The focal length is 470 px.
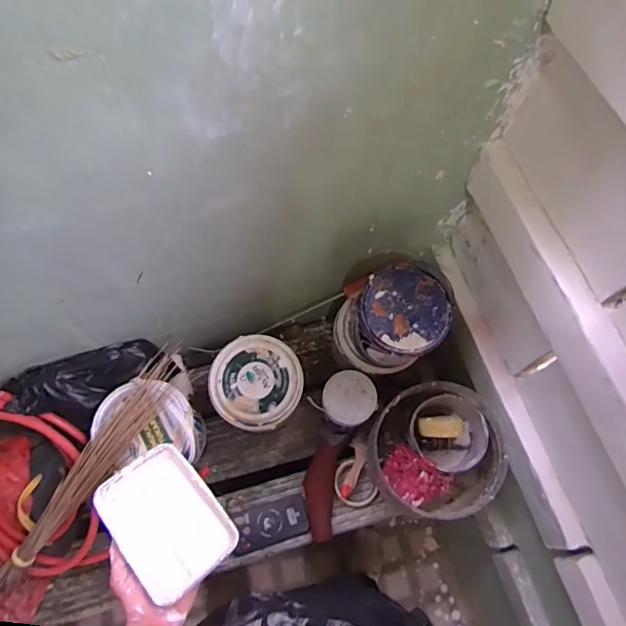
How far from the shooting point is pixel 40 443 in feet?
3.232

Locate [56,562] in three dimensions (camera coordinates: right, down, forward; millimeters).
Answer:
(-484, 471, 893)

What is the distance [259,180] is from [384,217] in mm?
268

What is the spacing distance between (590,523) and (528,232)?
1.526 feet

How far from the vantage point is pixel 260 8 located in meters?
0.442

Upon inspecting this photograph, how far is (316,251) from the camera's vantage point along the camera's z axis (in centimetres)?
86.5

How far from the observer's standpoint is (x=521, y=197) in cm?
68.0

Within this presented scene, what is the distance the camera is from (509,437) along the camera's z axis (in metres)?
0.842

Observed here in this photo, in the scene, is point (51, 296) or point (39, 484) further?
point (39, 484)

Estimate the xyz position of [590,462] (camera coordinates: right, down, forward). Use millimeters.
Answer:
(425, 229, 724)

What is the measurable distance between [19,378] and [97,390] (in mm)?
160

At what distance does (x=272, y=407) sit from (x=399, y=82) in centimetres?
58.3

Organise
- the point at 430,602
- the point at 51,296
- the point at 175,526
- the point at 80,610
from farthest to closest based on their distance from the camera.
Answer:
the point at 430,602 → the point at 80,610 → the point at 51,296 → the point at 175,526

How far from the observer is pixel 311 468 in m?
0.980

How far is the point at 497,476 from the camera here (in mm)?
844

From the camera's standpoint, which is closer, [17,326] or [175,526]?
[175,526]

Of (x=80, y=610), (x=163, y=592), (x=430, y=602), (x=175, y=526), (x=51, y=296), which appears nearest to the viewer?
(x=163, y=592)

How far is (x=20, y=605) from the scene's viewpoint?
0.878 metres

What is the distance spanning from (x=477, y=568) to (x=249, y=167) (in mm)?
1336

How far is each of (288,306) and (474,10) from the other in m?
0.659

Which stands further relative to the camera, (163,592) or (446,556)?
(446,556)

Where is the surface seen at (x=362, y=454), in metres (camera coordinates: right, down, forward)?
(0.104, 0.299, 0.999)

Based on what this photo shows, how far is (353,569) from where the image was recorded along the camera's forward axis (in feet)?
4.470
